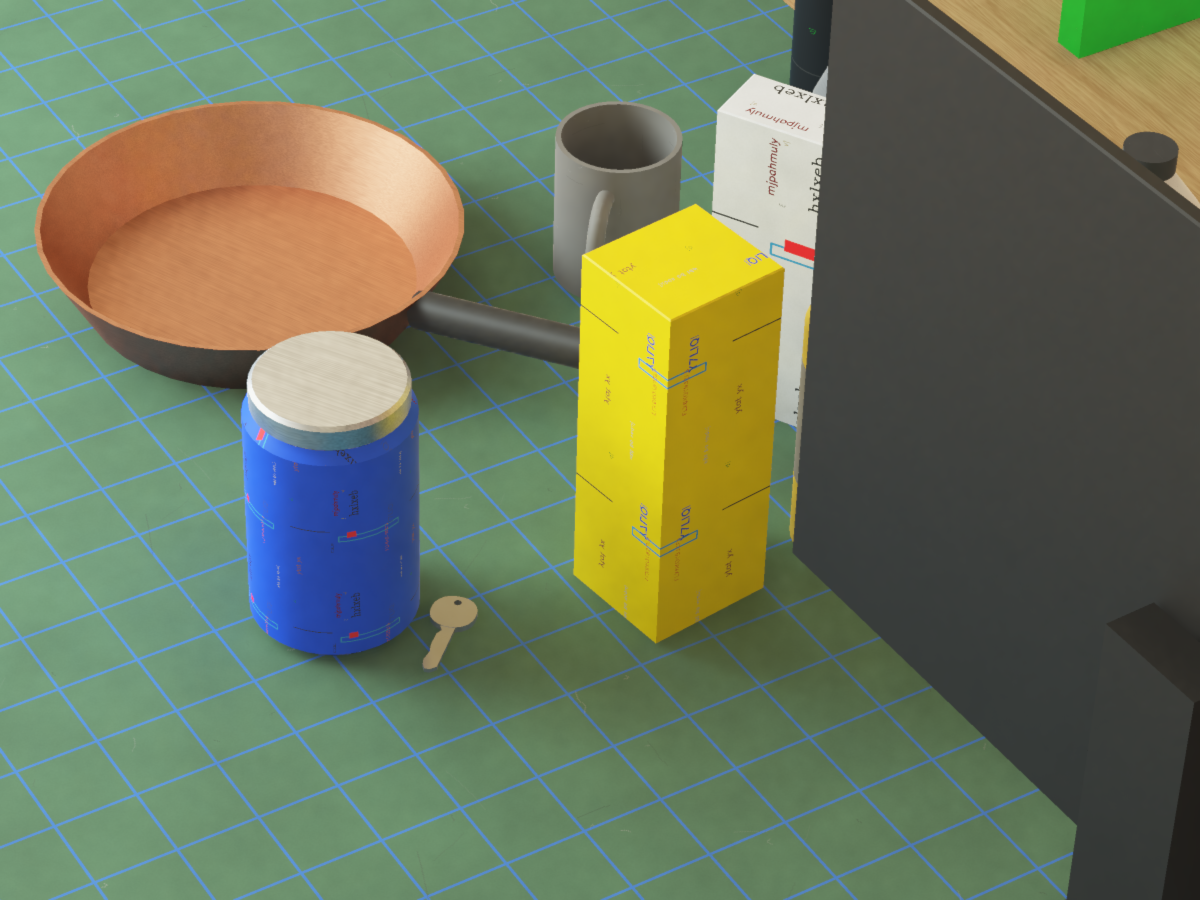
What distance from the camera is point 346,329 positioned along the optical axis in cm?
214.0

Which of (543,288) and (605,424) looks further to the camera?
(543,288)

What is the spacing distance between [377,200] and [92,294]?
17.9 cm

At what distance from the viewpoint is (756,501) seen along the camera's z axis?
6.362 ft

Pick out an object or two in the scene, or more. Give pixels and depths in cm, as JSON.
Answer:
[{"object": "jar", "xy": [332, 492], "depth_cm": 186.0}, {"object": "box", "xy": [676, 420], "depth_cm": 186.1}]

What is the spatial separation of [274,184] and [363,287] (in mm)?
114

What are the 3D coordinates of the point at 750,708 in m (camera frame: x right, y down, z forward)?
(0.075, 0.129, 1.912)

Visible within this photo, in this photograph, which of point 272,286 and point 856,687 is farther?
point 272,286

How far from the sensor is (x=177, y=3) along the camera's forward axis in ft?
7.89

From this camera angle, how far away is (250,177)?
2.25 m

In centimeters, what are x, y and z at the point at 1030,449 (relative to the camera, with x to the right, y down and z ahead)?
(17.9, 0.0, 159.9)

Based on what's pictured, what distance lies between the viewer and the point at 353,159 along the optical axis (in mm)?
2232

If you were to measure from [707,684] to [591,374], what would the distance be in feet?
0.55

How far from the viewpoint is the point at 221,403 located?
2.09 meters

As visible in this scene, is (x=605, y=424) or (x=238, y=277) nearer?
(x=605, y=424)

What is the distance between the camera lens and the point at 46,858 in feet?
5.97

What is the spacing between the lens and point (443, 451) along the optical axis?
206.4 cm

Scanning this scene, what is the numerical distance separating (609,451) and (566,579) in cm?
10.3
